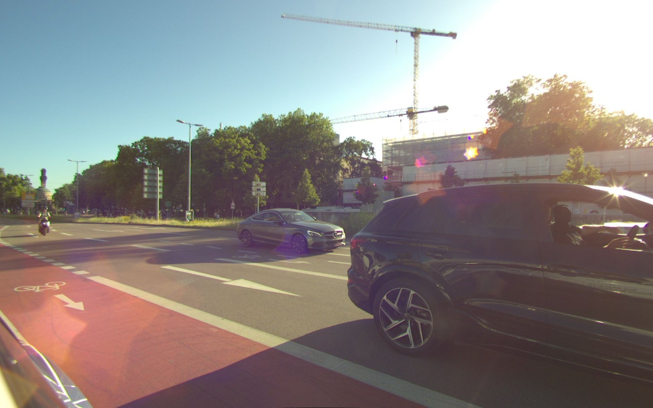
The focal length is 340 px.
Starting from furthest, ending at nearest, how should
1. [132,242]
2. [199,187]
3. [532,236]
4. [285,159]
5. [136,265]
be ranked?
[285,159], [199,187], [132,242], [136,265], [532,236]

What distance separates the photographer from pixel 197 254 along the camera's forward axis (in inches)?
441

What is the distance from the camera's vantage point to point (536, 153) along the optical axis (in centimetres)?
5041

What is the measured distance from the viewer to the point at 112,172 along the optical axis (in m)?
78.5

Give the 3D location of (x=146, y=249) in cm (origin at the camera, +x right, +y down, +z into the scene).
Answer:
(-651, 169, 1258)

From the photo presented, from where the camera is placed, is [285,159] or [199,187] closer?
[199,187]

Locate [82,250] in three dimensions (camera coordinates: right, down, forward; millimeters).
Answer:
(-8957, 1730, 12701)

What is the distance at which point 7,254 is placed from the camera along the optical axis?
11.8 metres

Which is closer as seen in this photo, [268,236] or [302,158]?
[268,236]

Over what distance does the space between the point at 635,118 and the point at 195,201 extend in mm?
74087

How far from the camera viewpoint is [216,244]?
46.5 feet

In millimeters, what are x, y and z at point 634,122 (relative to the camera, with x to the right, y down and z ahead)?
(50958, -12704, 55178)

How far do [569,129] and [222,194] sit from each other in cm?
5480

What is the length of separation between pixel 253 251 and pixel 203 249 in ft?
7.48

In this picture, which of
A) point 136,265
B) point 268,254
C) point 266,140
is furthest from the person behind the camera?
point 266,140

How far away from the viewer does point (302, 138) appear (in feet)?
257

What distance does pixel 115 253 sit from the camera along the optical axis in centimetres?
1166

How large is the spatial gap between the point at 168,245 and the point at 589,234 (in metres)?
13.9

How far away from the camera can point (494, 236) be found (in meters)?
2.90

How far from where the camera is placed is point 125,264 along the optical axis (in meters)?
9.23

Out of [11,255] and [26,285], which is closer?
[26,285]

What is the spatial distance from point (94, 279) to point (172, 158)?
253 feet

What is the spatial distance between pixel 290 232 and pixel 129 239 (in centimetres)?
1054
